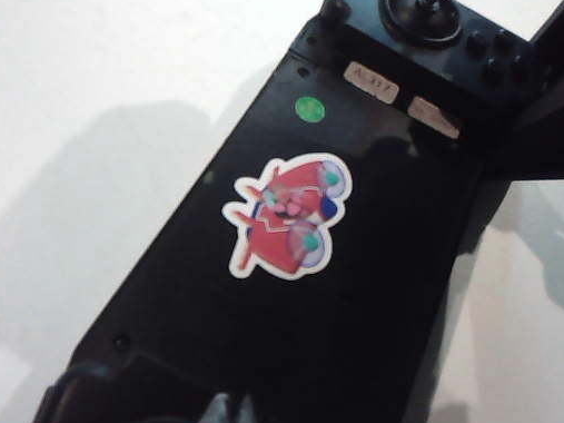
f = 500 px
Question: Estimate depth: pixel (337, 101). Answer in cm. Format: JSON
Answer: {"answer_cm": 16.7}

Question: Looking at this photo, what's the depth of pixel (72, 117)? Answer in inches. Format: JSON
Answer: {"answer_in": 6.7}

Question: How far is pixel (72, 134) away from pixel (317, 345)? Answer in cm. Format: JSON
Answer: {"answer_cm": 10.6}

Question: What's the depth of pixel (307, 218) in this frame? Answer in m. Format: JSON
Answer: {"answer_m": 0.145}

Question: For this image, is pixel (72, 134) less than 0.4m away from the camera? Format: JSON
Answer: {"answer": true}

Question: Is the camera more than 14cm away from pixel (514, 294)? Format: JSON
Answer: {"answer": true}

